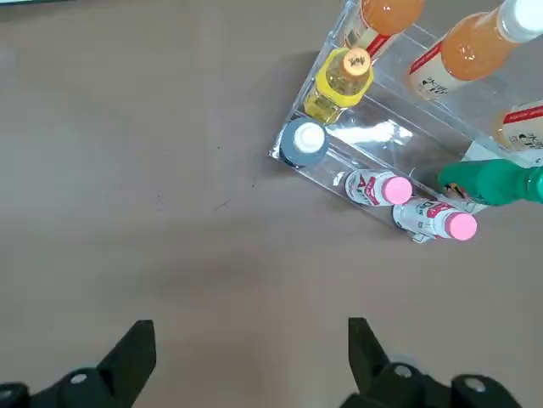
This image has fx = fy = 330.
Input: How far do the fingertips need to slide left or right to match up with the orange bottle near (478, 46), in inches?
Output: Right: 7.9 in
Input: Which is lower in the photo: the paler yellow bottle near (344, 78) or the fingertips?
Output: The fingertips
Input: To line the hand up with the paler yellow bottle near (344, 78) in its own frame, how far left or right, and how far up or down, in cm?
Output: Right: 8.4 cm; up: 16.7 cm
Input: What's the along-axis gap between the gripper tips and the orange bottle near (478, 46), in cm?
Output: Approximately 17.5 cm
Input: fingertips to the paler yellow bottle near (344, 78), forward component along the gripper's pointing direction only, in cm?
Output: Approximately 21.6 cm
